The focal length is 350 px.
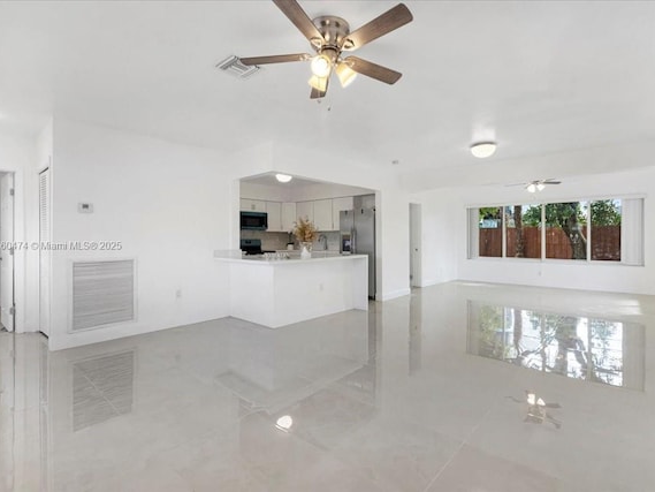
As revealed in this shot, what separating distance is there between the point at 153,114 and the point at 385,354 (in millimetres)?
3484

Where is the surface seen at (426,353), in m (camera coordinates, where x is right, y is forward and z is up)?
(1.04, 3.62, -1.12)

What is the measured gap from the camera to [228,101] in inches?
135

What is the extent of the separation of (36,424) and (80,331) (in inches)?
77.4

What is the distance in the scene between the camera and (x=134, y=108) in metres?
3.64

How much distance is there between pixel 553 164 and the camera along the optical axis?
17.2 ft

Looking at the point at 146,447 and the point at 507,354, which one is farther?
the point at 507,354

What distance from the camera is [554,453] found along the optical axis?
1895 mm

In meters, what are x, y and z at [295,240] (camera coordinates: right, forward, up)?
(-0.76, 8.53, 0.14)

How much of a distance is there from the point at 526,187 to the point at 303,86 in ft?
21.7

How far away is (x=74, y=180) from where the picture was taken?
4.05 m

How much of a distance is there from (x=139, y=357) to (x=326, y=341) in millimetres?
1918

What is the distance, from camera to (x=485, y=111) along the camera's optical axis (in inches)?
140

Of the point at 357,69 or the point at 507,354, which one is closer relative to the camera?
the point at 357,69

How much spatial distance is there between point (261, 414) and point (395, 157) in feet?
14.2

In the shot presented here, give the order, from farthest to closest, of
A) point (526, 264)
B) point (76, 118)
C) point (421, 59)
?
point (526, 264) → point (76, 118) → point (421, 59)

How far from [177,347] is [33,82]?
9.05 feet

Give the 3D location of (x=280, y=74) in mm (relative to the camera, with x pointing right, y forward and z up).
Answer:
(-373, 2851, 1380)

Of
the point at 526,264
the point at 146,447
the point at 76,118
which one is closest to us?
the point at 146,447

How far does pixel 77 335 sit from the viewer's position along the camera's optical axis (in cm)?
409

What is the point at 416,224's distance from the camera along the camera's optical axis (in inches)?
326

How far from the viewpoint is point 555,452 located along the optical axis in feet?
6.25
